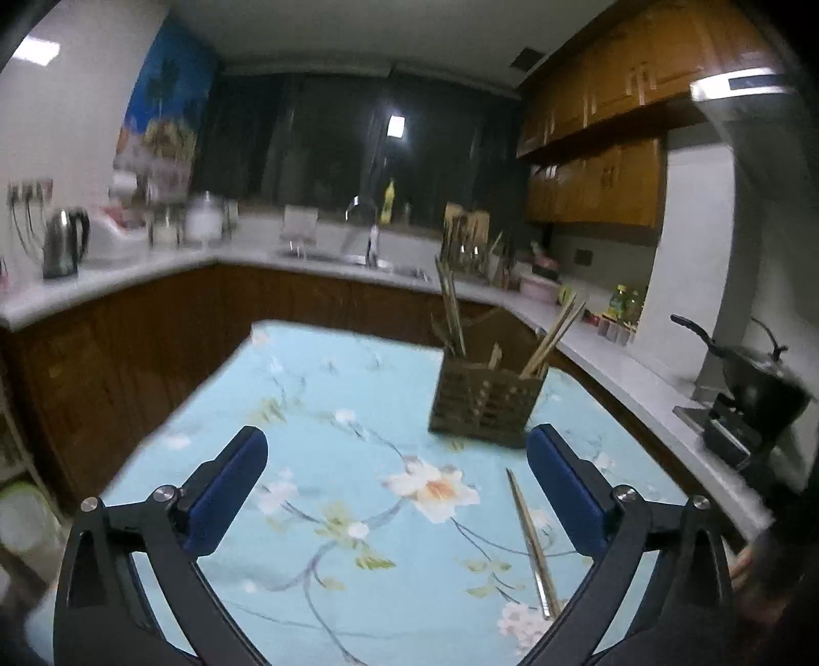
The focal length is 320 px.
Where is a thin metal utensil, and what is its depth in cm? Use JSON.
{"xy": [541, 572], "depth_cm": 21.9}
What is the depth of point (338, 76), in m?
1.66
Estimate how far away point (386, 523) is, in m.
0.27
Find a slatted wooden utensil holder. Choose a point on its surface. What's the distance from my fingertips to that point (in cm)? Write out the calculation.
Where the fingertips would meet: pixel (393, 419), depth ≈ 13.1 cm
Slatted wooden utensil holder: pixel (481, 403), depth ≈ 42.0 cm
Ahead = object depth − fingertip depth = 42.0 − 13.1 = 28.9 cm
Right of the fingertips ≈ 12.1 cm
Down from the fingertips ≈ 5.8 cm
Total distance = √(ahead² + right² + down²) = √(28.9² + 12.1² + 5.8²) = 31.9 cm
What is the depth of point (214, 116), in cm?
166.4
